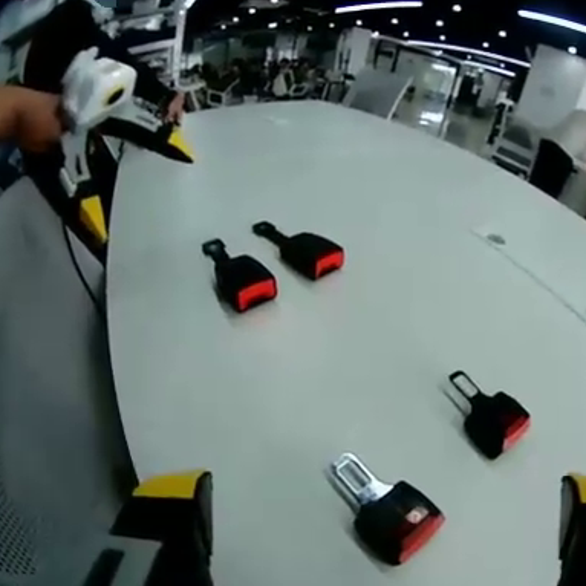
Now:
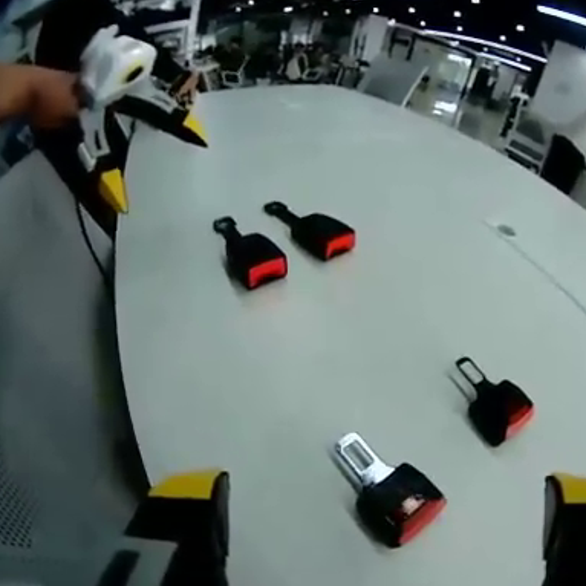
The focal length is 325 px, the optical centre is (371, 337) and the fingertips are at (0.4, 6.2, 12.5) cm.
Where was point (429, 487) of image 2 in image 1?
[426, 504]
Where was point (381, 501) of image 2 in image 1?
[379, 520]
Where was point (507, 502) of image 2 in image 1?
[507, 514]
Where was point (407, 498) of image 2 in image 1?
[405, 515]
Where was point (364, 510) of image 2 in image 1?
[363, 529]
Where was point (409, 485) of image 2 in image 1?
[407, 503]
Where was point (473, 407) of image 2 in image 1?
[468, 421]
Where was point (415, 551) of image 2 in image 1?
[415, 568]
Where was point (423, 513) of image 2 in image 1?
[421, 530]
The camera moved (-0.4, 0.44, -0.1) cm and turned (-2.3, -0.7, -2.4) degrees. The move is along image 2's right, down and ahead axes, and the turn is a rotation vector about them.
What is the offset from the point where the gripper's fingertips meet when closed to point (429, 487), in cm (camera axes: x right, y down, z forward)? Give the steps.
In image 1: (426, 504)
Lens distortion: too large to triangulate
Depth ≈ 20.0 cm
Right of the camera ≈ 3.9 cm
Down from the camera ≈ 10.1 cm
From the fingertips = (right, down, depth) - fingertips = (3.9, 10.1, 20.0) - (0.4, 6.2, 12.5) = (3.5, 3.9, 7.5) cm
If I closed now, would that point be between the fingertips? no
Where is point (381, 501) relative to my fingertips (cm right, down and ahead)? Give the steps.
In image 1: (379, 520)
Lens distortion: too large to triangulate
Depth ≈ 19.1 cm
Right of the camera ≈ 0.7 cm
Down from the camera ≈ 10.6 cm
From the fingertips = (right, down, depth) - fingertips = (0.7, 10.6, 19.1) - (0.4, 6.2, 12.5) = (0.3, 4.4, 6.6) cm
If I closed now, would that point be between the fingertips? no
